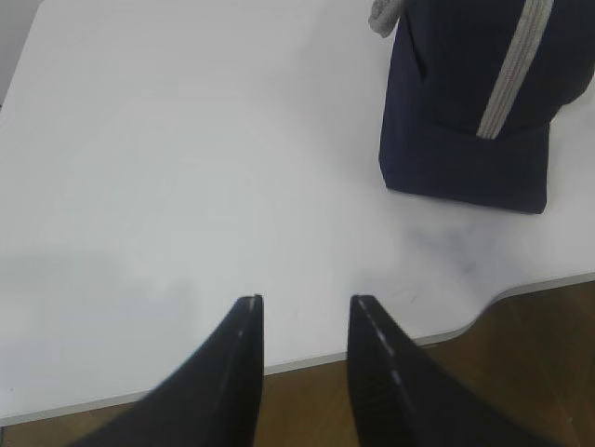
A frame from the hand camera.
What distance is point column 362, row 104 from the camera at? Maybe 504 mm.
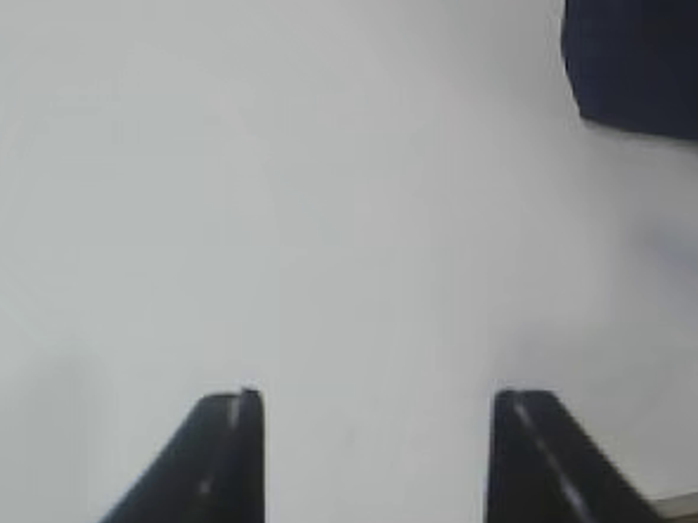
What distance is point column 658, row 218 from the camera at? Maybe 403 mm.
